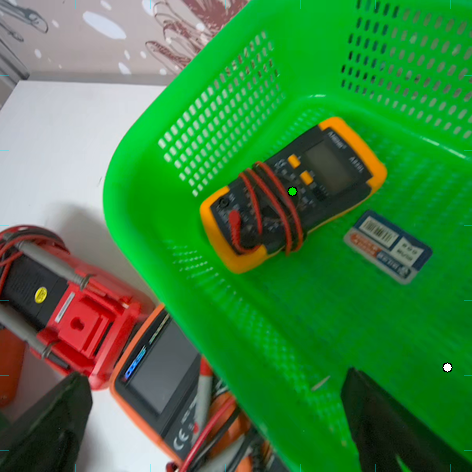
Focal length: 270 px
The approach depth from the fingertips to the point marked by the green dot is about 135 mm.
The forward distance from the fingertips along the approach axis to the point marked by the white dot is 60 mm.
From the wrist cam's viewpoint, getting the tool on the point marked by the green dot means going up.
